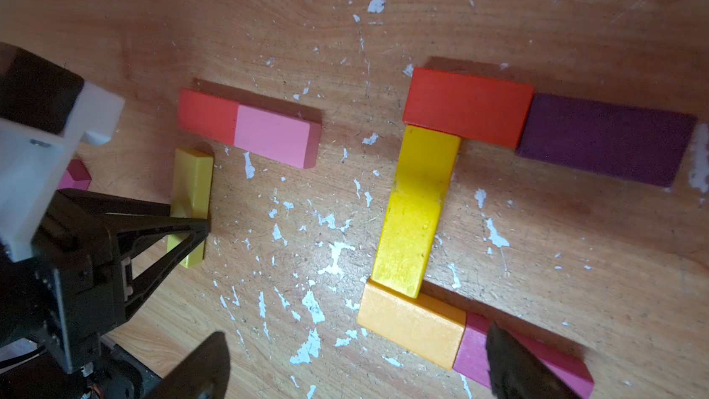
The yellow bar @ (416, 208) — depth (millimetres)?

160 mm.

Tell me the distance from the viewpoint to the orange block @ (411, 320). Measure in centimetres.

16.7 cm.

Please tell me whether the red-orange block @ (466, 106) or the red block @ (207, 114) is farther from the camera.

The red block.

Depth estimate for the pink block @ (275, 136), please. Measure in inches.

7.5 in.

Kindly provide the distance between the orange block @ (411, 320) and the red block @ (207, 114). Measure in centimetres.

19.5 cm.

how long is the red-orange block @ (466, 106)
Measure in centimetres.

5.9 cm.

